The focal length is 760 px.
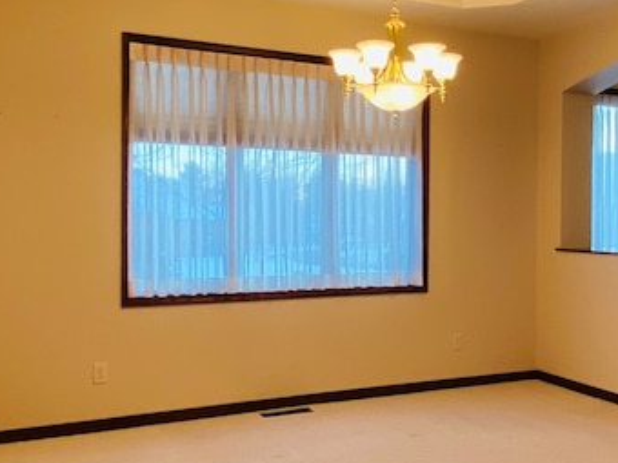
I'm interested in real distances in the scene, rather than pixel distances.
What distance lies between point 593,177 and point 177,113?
11.1 feet

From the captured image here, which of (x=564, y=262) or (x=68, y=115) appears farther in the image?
(x=564, y=262)

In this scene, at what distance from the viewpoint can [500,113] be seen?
559cm

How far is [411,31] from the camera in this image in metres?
5.25

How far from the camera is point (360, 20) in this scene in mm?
5134

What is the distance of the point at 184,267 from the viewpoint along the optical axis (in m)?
4.72

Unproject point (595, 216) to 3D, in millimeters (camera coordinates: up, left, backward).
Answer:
(119, -2338, -6037)

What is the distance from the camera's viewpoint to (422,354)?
5370 millimetres

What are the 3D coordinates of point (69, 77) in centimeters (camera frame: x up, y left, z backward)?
(87, 134, -448)

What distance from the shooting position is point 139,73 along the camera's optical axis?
4616 mm

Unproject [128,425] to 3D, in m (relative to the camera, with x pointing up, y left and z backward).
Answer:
(-1.13, 1.04, -4.59)

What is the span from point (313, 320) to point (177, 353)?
0.89m

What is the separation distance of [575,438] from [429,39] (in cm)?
286

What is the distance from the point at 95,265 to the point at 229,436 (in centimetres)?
125

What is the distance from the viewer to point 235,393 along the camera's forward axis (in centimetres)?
486

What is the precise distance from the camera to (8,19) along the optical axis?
14.2 feet

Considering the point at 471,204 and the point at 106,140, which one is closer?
the point at 106,140

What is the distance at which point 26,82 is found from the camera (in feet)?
14.4

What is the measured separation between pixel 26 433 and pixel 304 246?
1929 millimetres

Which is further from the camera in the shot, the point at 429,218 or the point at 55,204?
the point at 429,218

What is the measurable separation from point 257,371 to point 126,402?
0.80m
